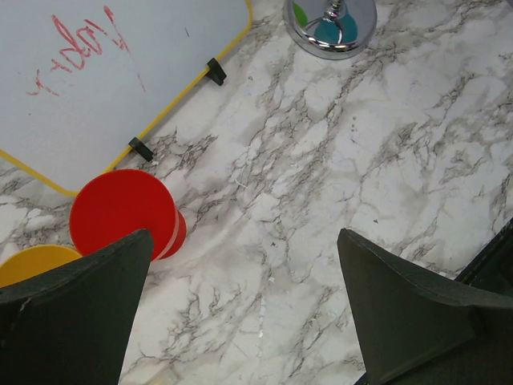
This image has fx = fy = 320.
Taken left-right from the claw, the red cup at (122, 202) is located 10.6 centimeters to the left.
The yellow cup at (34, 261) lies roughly 20.5 centimeters from the fingertips.
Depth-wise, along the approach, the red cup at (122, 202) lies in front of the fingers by 8.1 centimeters.
